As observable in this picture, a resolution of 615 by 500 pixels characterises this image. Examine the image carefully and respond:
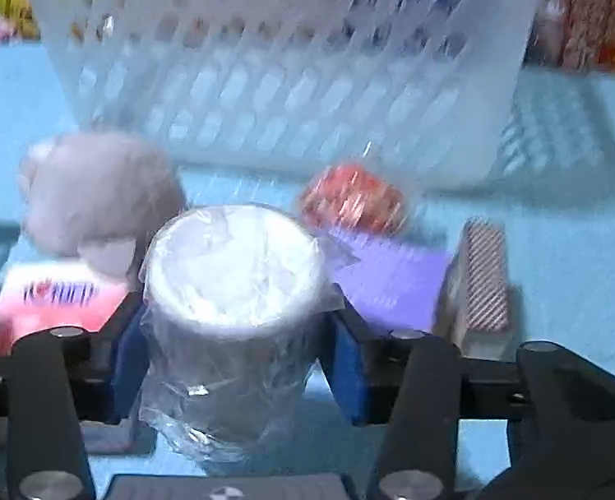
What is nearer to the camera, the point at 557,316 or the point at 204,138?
the point at 557,316

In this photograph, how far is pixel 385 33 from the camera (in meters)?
0.246

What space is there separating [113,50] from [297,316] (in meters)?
0.220

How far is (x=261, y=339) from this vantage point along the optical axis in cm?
11.6

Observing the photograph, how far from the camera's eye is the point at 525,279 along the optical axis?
0.863 feet

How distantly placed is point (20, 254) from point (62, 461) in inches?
9.51

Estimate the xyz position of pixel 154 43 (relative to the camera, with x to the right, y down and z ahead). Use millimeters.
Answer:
(-72, -98, 273)

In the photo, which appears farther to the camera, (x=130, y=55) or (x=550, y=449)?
(x=130, y=55)

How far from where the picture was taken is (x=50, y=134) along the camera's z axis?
0.362m

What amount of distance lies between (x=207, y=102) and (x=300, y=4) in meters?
0.077

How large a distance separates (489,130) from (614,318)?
0.107 metres

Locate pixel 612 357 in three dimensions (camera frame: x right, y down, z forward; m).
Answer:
(0.125, 0.047, 0.227)

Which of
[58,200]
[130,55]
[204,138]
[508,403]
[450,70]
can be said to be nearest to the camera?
[508,403]

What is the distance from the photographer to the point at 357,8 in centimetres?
23.9

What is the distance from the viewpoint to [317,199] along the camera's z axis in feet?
0.864

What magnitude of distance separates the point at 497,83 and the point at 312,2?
9.1cm

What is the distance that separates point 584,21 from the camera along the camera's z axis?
91.5 cm

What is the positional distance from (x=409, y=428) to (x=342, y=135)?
0.231 m

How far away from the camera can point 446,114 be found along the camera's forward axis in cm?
27.4

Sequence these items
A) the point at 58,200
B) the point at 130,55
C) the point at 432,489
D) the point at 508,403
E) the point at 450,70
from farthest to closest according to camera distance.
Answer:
1. the point at 130,55
2. the point at 450,70
3. the point at 58,200
4. the point at 508,403
5. the point at 432,489

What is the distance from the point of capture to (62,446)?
0.216ft

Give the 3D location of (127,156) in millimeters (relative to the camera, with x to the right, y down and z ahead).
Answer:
(-73, -38, 241)

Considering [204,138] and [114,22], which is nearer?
[114,22]
